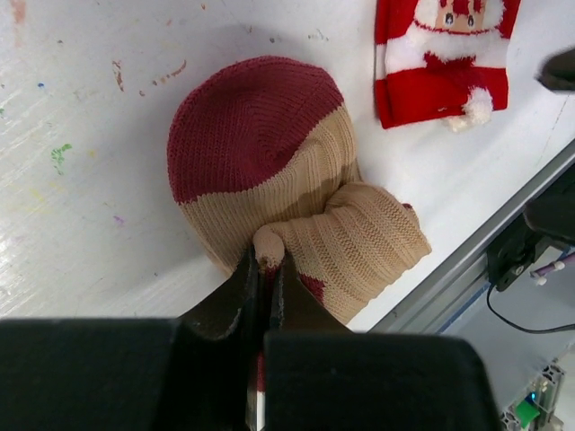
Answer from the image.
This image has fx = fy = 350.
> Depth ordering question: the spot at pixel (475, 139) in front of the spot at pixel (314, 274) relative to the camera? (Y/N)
N
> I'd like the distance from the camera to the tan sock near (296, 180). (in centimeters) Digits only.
14.3
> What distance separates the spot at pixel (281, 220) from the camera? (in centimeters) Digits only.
15.1
